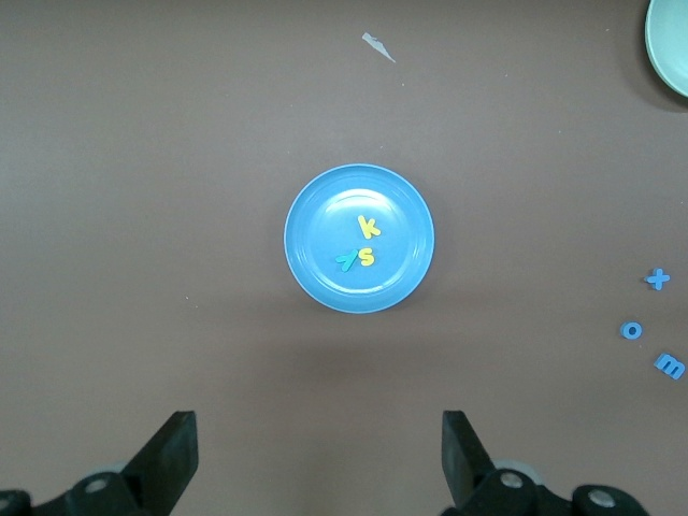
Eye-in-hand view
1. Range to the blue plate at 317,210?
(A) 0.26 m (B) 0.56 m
B
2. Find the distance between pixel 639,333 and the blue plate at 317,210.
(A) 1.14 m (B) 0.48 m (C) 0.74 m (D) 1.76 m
B
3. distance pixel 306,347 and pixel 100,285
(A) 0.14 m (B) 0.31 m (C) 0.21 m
B
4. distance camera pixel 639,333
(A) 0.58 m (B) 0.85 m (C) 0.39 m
A
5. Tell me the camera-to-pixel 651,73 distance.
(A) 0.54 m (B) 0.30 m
A
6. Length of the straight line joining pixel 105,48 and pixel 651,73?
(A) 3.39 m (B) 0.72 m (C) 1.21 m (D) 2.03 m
B
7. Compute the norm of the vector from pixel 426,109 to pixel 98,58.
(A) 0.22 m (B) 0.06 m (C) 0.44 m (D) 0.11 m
C
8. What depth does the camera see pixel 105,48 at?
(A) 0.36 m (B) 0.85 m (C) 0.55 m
C
